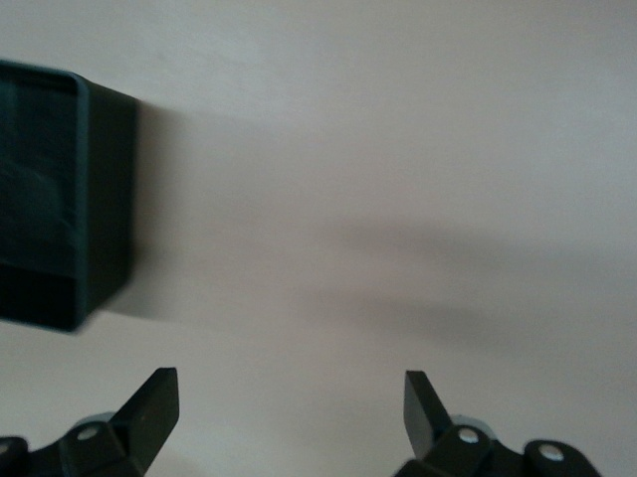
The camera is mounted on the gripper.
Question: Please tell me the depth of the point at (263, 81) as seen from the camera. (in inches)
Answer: 15.6

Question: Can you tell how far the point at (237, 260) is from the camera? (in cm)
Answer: 44.2

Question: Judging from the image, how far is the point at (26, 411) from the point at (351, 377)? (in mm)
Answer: 442

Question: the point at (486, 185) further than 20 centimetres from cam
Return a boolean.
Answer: True

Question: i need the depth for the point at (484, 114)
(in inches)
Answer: 15.2

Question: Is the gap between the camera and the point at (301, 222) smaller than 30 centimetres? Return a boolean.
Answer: False

